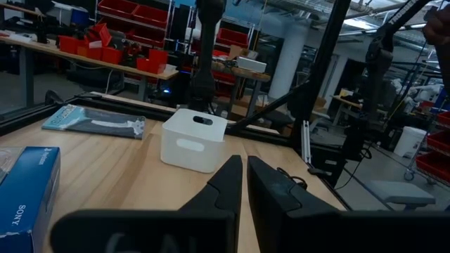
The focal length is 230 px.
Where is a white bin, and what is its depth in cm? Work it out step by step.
Pixel: (193, 139)
Edge pixels: (162, 132), (222, 147)
Span in pixels = sqrt((222 - 162)^2 + (147 - 132)^2) = 62 px
True span ≈ 13.5 cm
Distance = focal length * true span / span in pixels = 230 * 13.5 / 62 = 50.1 cm
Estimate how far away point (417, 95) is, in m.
4.03
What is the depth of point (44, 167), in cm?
28.6
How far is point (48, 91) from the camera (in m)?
0.65
